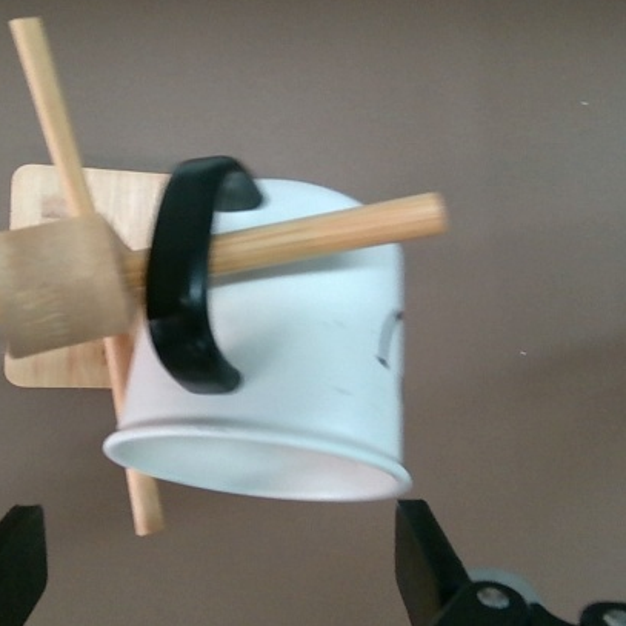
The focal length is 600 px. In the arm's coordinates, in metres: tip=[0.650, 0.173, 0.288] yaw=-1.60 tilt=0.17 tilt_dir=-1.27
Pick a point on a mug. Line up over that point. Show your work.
Mug: pixel (288, 363)
Going straight down, the gripper lands at: (212, 468)
Offset right in the picture ≈ 0.017 m
Offset up in the picture ≈ 0.044 m
Picture right, in the arm's axes = (cos(yaw), sin(yaw)) = (cos(-1.60), sin(-1.60)) = (-0.029, -1.000)
Picture up, in the arm's axes = (-sin(yaw), cos(yaw)) = (1.000, -0.029)
Move = offset right · picture right + offset up · picture up = 0.017 · (-0.029, -1.000) + 0.044 · (1.000, -0.029) = (0.044, -0.018) m
New position = tip + move = (0.650, 0.173) + (0.044, -0.018) = (0.694, 0.155) m
Distance to move = √(0.044² + (-0.018)²) = 0.048 m
Lined up before the move (within 0.02 m)? 0.048 ≥ 0.02, so no
